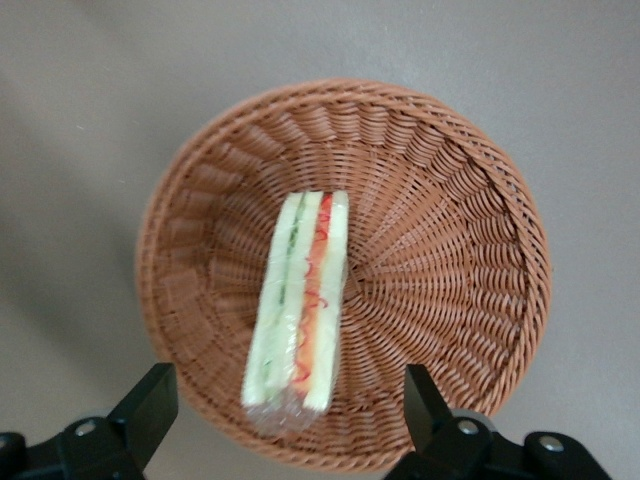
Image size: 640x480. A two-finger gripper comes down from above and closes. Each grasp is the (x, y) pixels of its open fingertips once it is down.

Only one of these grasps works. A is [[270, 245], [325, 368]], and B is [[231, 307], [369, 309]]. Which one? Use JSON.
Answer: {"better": "B", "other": "finger_hits_object"}

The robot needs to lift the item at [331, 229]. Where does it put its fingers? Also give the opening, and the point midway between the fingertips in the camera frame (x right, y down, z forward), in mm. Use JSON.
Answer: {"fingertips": [[244, 297], [358, 306]], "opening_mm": 73, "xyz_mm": [-14, 36, 247]}

